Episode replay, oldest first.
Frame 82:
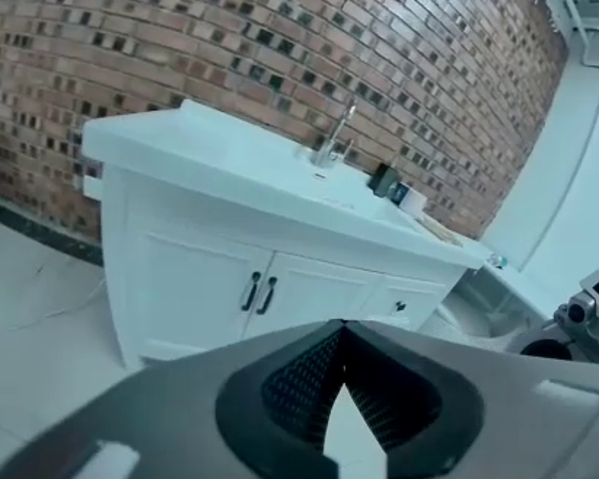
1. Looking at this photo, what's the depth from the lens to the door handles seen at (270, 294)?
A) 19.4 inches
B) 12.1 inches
A
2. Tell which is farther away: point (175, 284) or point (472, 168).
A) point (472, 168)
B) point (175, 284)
A
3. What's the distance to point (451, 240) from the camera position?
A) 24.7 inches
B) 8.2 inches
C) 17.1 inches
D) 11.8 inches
A
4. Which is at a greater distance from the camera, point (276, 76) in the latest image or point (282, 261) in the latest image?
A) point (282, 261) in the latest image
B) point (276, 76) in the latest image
B
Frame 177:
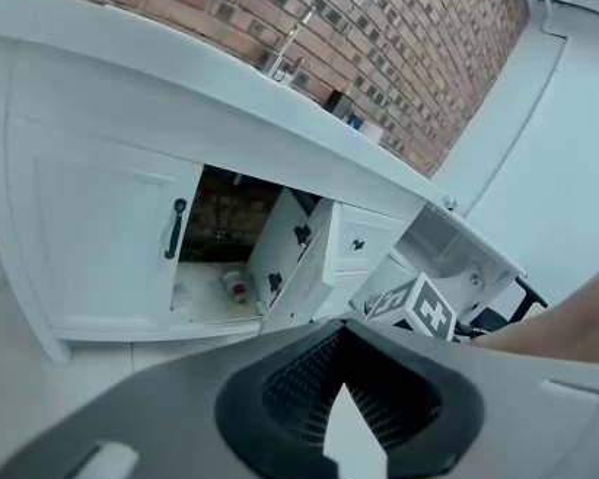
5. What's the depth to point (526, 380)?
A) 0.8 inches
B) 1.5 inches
B
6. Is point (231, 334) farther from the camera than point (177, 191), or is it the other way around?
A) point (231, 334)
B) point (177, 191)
A
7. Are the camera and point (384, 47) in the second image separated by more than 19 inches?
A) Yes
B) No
A
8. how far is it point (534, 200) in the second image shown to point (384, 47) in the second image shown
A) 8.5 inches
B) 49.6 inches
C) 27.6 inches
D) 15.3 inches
B
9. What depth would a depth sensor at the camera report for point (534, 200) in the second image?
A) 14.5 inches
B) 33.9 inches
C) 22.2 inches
B
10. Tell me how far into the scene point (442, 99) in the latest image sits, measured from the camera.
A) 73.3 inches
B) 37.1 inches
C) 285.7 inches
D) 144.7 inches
B
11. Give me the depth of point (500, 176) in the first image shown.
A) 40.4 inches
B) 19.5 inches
A
